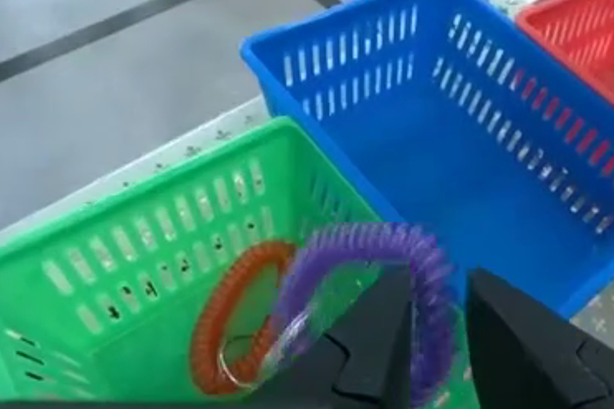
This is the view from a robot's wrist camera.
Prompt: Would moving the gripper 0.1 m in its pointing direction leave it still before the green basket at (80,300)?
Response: No.

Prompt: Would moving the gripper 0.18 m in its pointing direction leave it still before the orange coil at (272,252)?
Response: No.

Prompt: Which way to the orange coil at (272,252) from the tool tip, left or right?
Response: Left, as far as I can tell.

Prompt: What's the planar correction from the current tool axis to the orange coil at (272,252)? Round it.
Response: Move 6 cm left and 4 cm down.

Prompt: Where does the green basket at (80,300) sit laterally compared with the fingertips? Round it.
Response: That's 11 cm left.

